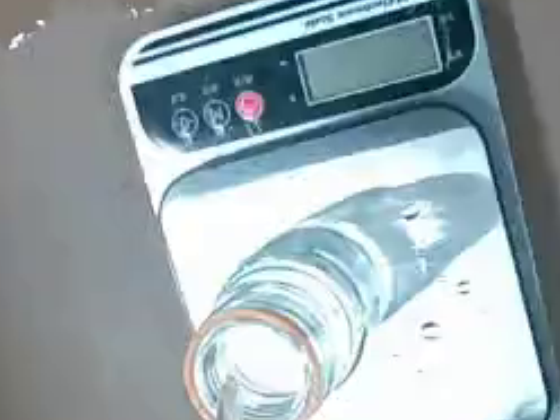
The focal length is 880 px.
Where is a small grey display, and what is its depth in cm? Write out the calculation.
Position in the image: (394, 53)
Opposite edges: (303, 77), (437, 43)
Span in pixels = sqrt((437 - 303)^2 + (77 - 43)^2) = 138 px
Real span: about 5.3 cm
Depth = focal length * real span / span in pixels = 880 * 5.3 / 138 = 33.8 cm
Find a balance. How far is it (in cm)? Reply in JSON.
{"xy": [339, 91], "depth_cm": 34.4}
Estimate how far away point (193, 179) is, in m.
0.35
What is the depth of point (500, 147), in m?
0.33
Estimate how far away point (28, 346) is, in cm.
43.1
